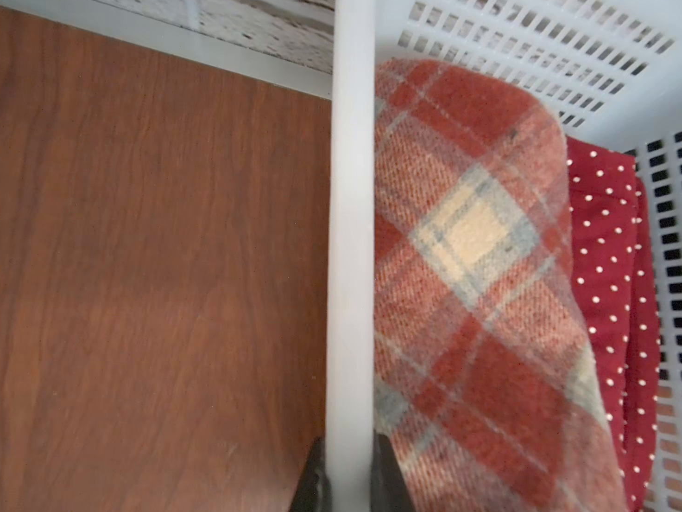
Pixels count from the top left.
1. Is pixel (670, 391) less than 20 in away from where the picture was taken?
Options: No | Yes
Yes
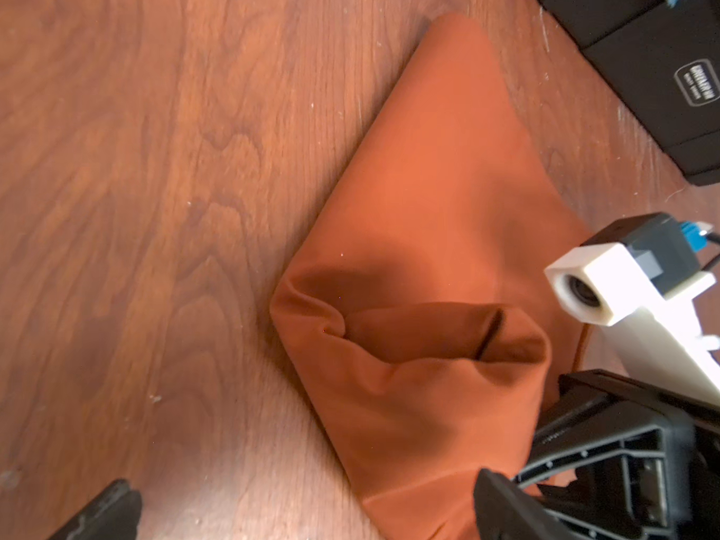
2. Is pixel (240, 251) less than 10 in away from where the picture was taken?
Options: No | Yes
Yes
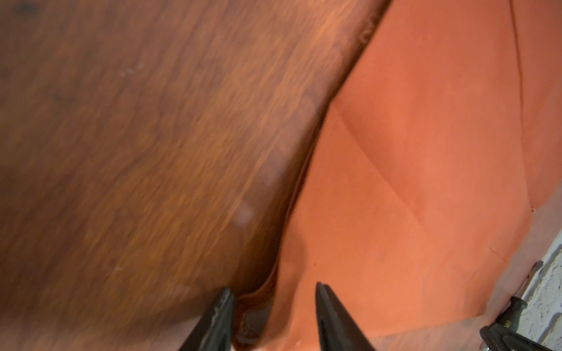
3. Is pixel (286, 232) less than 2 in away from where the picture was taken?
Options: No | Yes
No
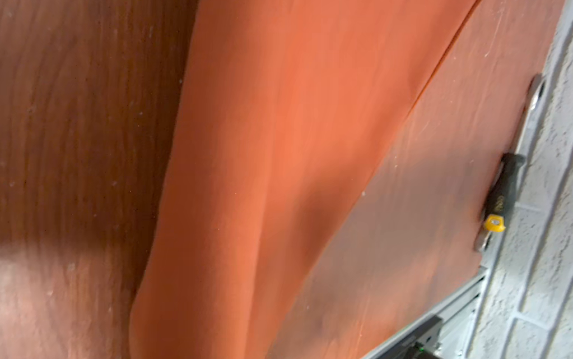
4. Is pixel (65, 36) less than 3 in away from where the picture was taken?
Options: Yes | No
No
